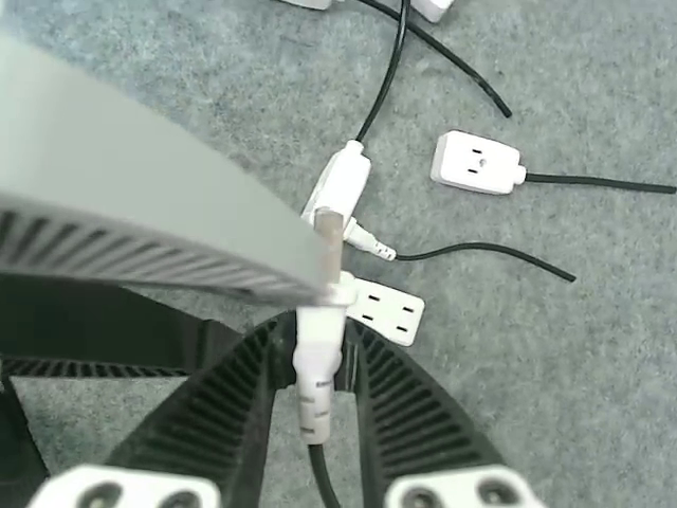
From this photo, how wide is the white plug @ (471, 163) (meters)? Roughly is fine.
Approximately 0.03 meters
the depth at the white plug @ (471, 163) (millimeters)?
Approximately 288 millimeters
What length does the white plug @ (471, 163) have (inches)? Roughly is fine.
Approximately 2 inches
